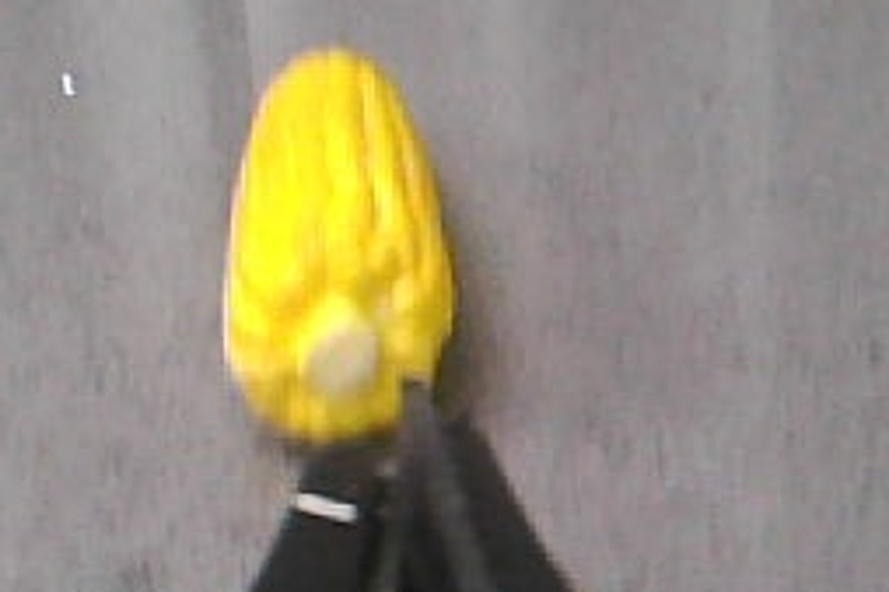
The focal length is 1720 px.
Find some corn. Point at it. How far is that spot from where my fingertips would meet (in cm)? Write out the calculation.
Where the fingertips would meet: pixel (418, 572), depth ≈ 11.7 cm
Corn: pixel (341, 281), depth ≈ 34.5 cm
Ahead = object depth − fingertip depth = 34.5 − 11.7 = 22.8 cm
Right of the fingertips ≈ -1.0 cm
Down from the fingertips ≈ 0.5 cm
Straight-line distance = √(ahead² + right² + down²) = √(22.8² + (-1.0)² + 0.5²) = 22.8 cm
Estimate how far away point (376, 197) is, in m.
0.370
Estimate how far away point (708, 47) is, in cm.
59.0
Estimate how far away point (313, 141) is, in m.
0.405
